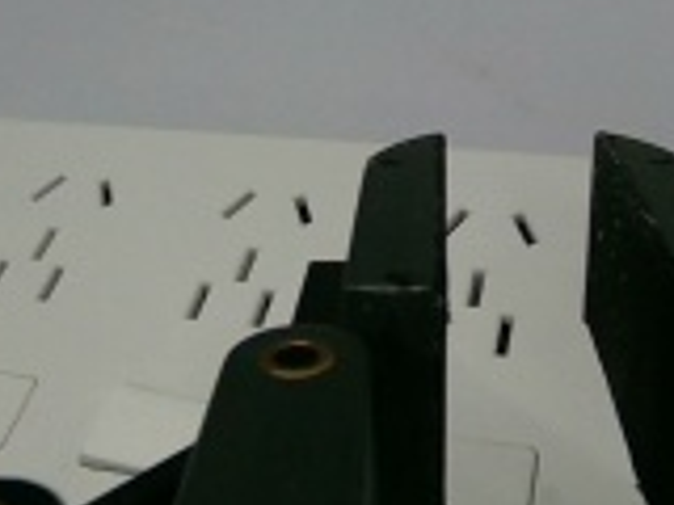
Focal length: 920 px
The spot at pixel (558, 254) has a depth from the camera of 161 millimeters.
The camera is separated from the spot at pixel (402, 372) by 78 millimeters.
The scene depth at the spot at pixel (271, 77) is 245 millimeters.
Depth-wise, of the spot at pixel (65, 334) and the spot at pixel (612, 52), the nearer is the spot at pixel (65, 334).
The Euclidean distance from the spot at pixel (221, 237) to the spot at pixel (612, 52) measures 114 millimeters.
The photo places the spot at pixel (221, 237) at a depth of 180 millimeters.
